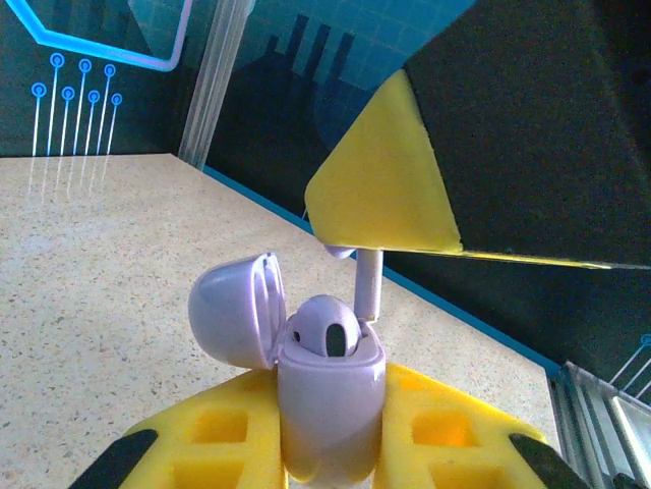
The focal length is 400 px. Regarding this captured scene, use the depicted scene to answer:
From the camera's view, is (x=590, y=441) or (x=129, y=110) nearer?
(x=590, y=441)

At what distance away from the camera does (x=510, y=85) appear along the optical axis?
0.066 meters

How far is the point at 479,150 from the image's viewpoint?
0.068 m

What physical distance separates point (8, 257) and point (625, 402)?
739mm

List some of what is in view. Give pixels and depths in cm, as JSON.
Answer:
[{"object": "charging case", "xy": [331, 406], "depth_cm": 6.9}]

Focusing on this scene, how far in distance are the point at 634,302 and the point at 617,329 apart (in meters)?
0.045

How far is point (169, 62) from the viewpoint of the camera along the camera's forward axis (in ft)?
2.071

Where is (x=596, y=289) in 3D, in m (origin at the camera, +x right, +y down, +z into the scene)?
(0.380, 0.064, 0.549)

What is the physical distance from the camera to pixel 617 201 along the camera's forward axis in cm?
6.2

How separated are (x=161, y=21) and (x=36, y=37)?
0.182 metres

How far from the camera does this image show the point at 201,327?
77 mm

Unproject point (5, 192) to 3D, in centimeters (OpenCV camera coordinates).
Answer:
(-34.2, -5.5, 41.8)

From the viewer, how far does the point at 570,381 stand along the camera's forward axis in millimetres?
545

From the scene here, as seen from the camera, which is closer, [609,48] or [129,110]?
[609,48]

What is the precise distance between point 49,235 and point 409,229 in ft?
1.377

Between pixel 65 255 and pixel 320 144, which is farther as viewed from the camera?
pixel 320 144

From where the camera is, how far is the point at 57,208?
16.88 inches

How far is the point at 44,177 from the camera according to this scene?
1.553ft
